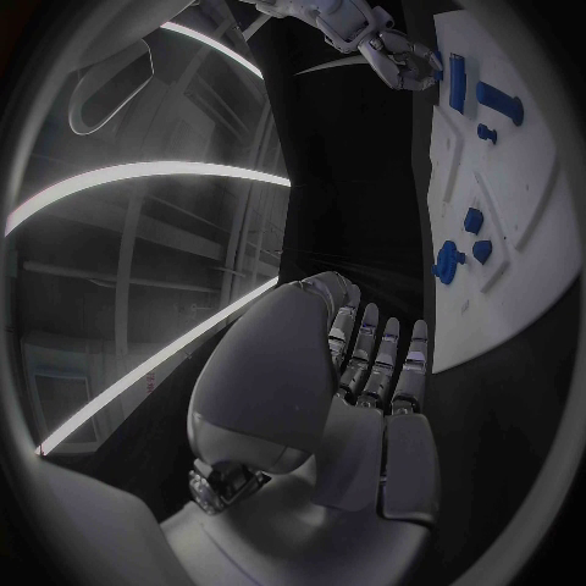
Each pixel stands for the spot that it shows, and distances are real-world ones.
- pixel 160,403 ↔ pixel 197,364 distance: 11.2 inches
- pixel 197,364 range from camera: 33.5 inches
- pixel 160,403 distance from lens: 24.4 inches
